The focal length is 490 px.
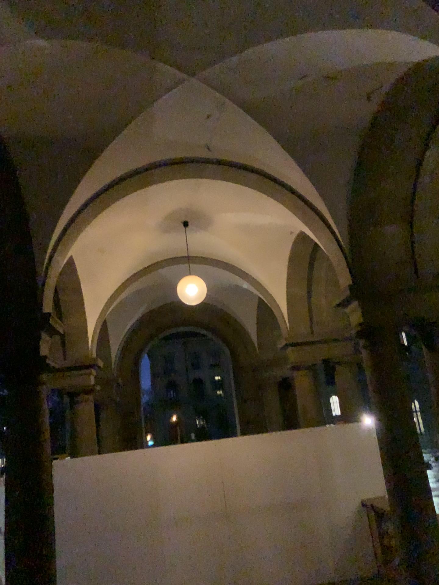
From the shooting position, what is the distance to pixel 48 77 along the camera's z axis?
3.64 meters

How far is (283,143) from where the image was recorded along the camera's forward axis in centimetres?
499

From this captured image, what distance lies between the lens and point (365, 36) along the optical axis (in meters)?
3.46

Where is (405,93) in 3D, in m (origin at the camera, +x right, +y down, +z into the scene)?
(1.57, -1.62, 4.11)

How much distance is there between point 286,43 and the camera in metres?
3.71

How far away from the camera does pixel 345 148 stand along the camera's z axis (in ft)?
15.9

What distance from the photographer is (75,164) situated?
15.4 feet

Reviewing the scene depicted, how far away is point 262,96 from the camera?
4316mm

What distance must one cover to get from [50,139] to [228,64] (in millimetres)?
1673

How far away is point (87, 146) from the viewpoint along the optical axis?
15.1 feet

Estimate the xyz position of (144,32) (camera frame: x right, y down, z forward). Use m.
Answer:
(-0.53, -1.82, 3.48)

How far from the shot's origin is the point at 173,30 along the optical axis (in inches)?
140

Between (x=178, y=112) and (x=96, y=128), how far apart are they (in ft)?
2.52

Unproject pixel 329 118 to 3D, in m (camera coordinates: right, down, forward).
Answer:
(1.03, -1.55, 4.52)
